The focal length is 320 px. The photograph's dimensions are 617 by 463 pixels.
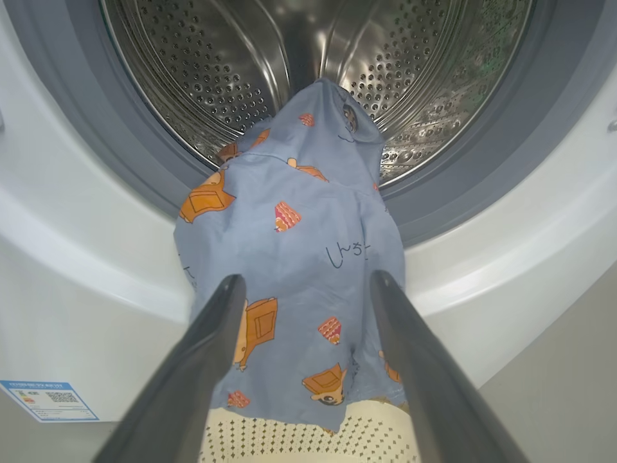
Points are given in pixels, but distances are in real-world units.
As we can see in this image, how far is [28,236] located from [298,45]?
389mm

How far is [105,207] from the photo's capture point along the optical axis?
209 millimetres

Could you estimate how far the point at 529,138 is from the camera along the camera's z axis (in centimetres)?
20.8

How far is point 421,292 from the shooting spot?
0.921 ft

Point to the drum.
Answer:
(195,78)

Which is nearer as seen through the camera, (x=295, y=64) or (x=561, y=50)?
(x=561, y=50)

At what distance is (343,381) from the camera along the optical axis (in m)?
0.250

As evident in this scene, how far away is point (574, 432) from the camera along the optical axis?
1.449 ft

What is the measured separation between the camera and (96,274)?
22.9cm

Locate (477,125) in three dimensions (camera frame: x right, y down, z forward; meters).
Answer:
(0.142, -0.089, 0.259)

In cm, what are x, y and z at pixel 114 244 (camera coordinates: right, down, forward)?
(-13.8, 0.9, 22.7)

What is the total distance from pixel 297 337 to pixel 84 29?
0.221 m

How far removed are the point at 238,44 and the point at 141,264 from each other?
35.0 cm

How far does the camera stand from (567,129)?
19.7cm

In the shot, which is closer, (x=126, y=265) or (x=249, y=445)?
(x=126, y=265)

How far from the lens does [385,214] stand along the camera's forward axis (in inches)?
9.52

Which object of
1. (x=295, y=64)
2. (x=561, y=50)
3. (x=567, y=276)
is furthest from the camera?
(x=295, y=64)

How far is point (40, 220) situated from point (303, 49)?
382 mm
